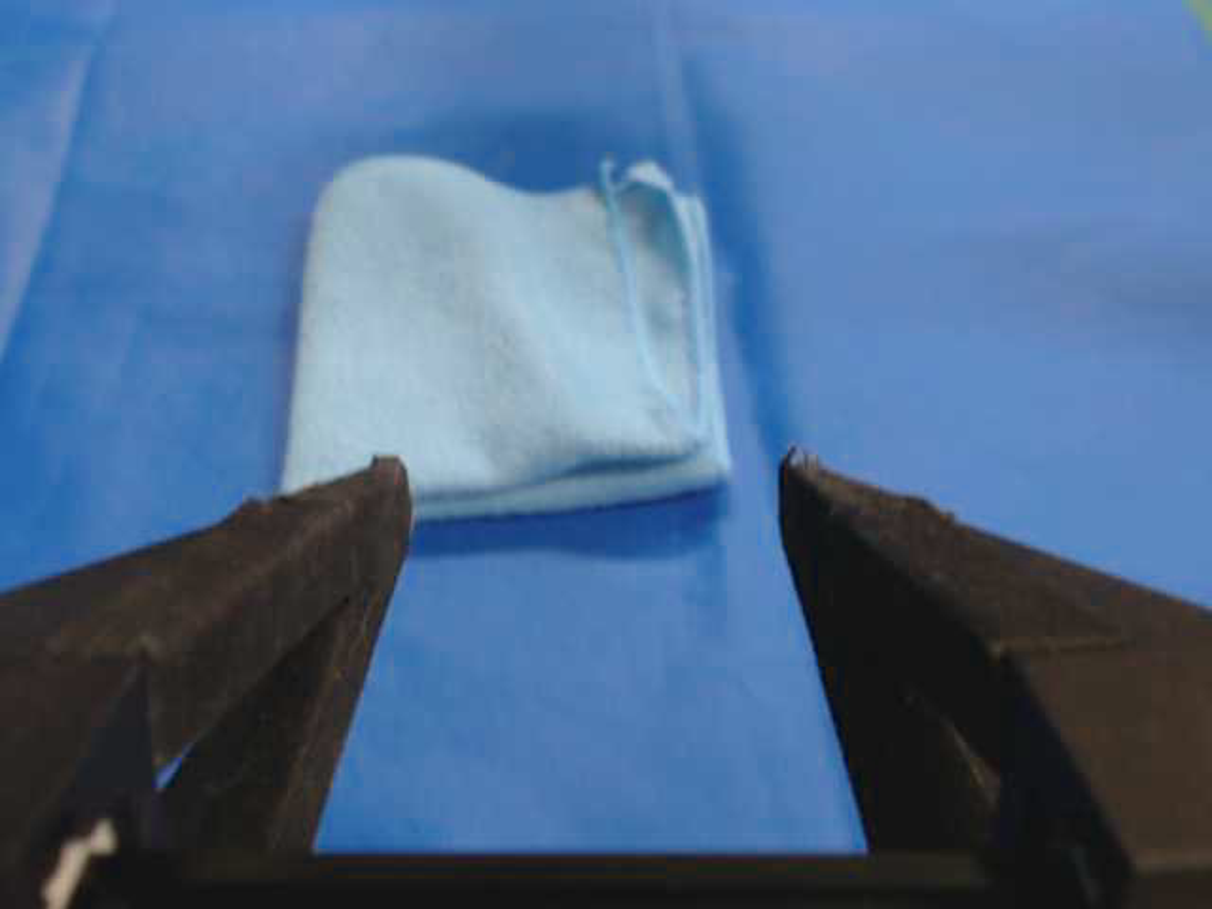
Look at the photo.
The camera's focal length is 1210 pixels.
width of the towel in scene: 149 millimeters
